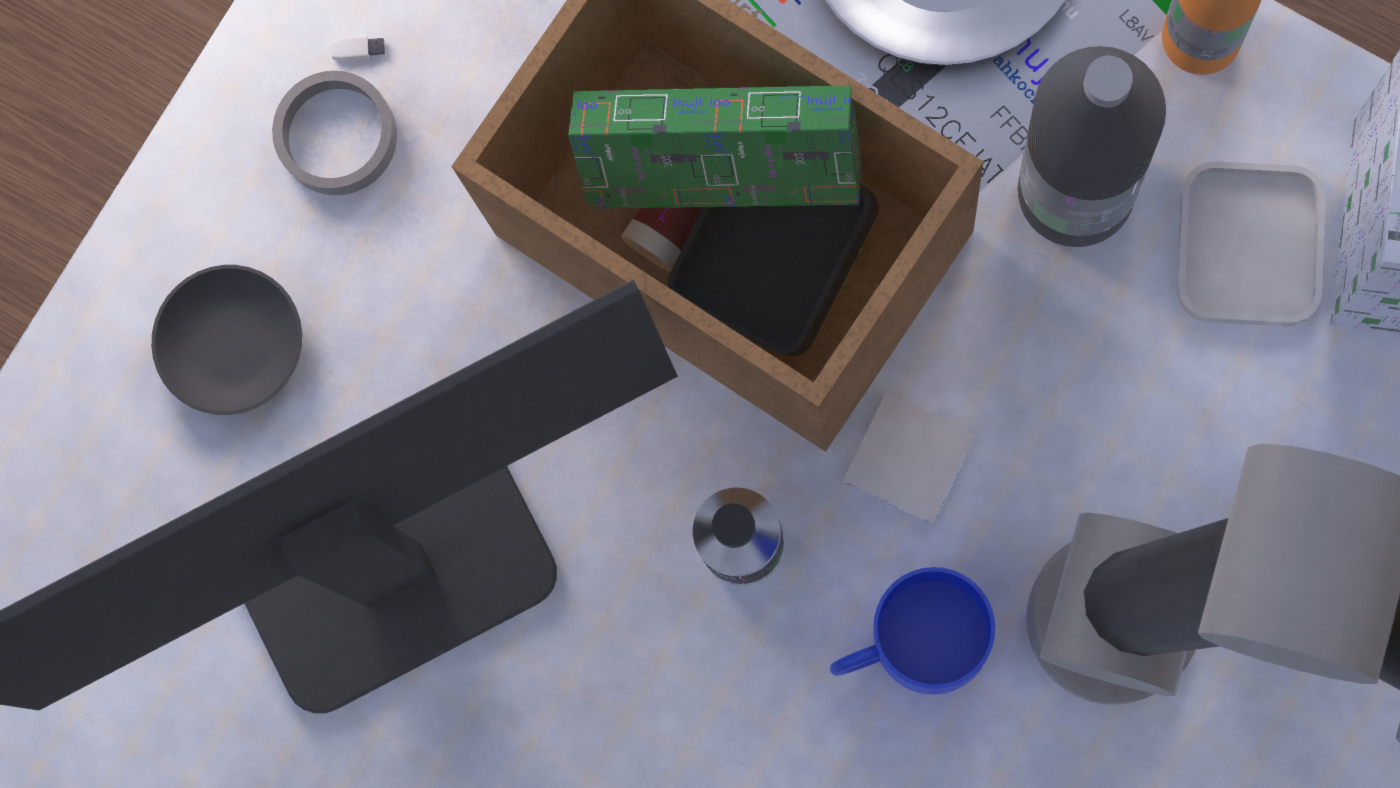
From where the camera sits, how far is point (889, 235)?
2.100 meters

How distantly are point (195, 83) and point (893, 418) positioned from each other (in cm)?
59.7

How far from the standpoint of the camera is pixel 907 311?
2.013 meters

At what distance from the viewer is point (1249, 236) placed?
6.829 feet

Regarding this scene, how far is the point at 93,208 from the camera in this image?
293.4 centimetres

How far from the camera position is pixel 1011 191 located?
2102 mm

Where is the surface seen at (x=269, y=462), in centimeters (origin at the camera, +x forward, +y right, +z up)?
(210.7, -32.4, -5.2)

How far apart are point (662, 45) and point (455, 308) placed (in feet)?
0.830

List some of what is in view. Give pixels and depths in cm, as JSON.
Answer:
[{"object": "bowl", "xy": [226, 339], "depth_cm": 212.0}, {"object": "bottle", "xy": [1089, 145], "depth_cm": 184.2}]

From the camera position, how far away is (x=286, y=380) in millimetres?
2093

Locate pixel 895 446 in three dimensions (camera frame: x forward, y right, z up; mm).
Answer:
(2068, 144, -39)

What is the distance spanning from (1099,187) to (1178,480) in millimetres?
270

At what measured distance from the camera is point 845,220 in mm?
2043

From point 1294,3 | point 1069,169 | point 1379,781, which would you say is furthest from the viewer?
point 1294,3

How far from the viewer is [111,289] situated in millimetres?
2136

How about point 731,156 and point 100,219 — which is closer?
point 731,156

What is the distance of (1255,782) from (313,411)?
74.7 cm

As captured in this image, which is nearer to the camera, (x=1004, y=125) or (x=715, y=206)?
(x=715, y=206)
